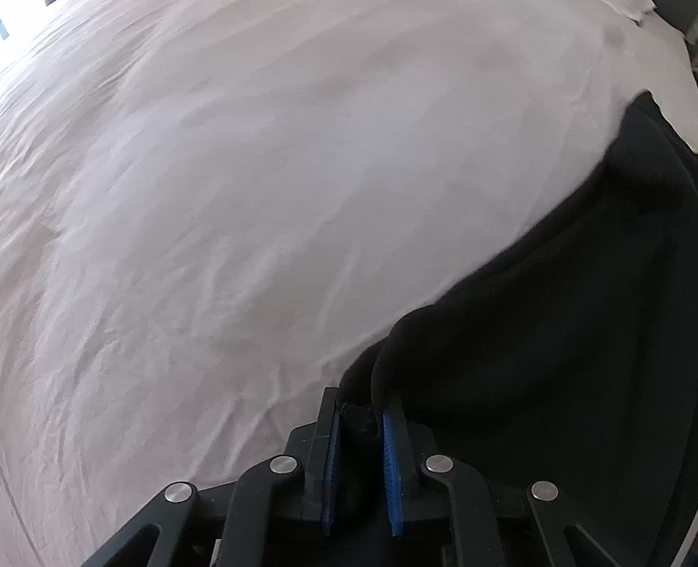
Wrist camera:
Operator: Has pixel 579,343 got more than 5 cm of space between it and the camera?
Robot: Yes.
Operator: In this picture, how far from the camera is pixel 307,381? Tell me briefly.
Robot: The z-distance from the camera to pixel 307,381 is 14.1 cm.
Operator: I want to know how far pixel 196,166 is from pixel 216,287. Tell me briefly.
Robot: Pixel 196,166 and pixel 216,287 sit about 8.2 cm from each other.
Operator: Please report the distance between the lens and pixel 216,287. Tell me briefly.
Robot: The depth of pixel 216,287 is 15.9 cm.
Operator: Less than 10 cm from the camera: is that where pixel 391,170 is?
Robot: No.
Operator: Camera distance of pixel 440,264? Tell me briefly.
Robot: Looking through the camera, pixel 440,264 is about 16.2 cm away.
